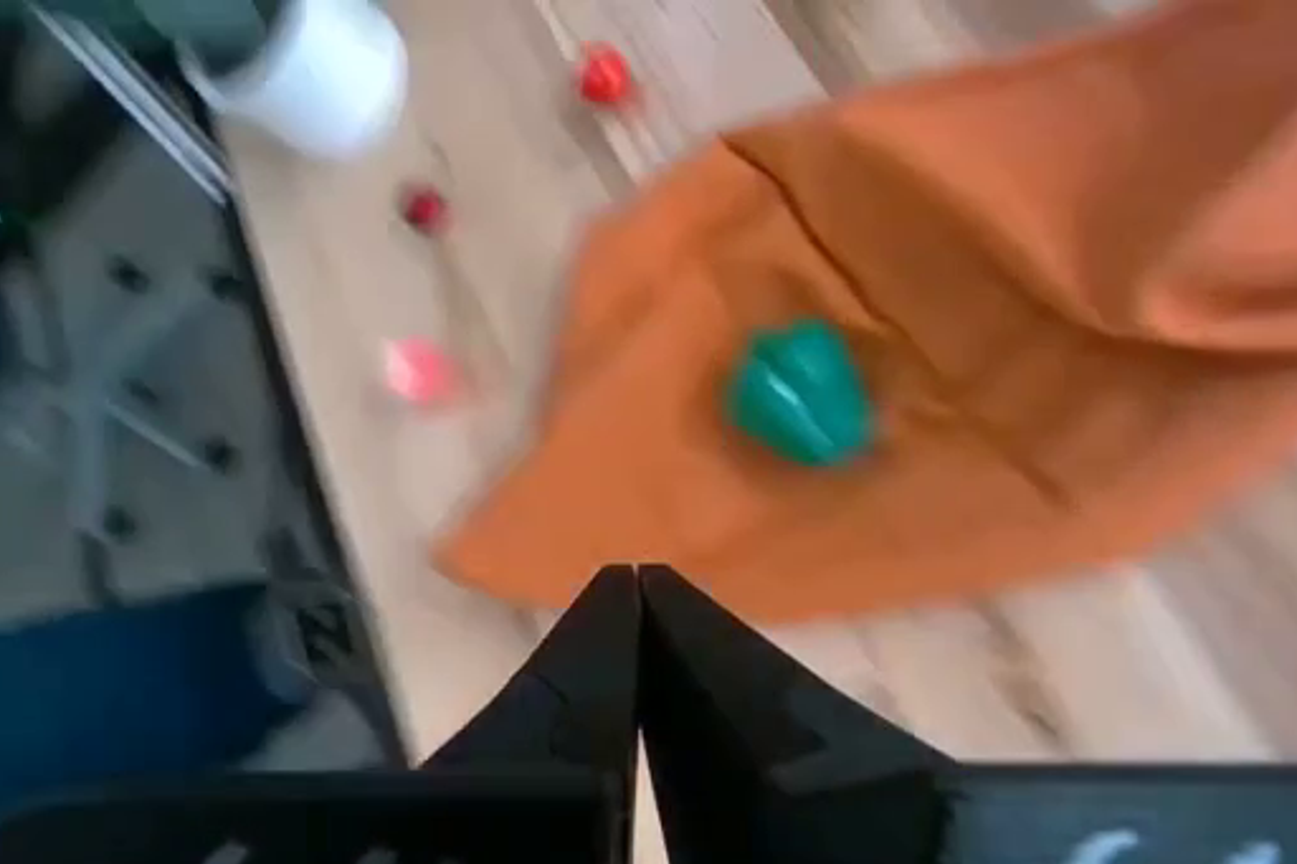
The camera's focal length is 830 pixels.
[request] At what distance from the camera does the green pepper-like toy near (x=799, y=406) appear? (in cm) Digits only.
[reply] 29.0
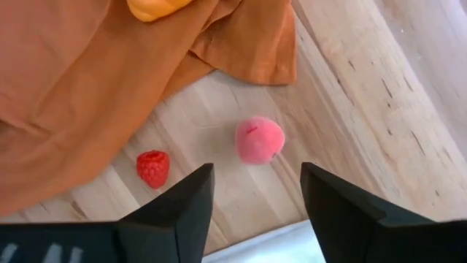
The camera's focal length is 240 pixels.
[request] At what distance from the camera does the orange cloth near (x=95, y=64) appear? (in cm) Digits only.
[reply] 16.8
